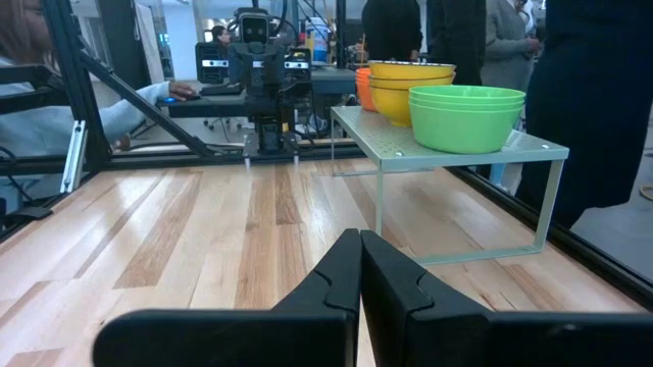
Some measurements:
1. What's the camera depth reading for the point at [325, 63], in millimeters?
Relative to the camera, the point at [325, 63] sits at a depth of 1604 millimetres.
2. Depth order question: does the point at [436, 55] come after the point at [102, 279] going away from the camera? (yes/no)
Yes
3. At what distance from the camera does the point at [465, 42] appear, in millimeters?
The range from the camera to the point at [465, 42] is 1212 millimetres.
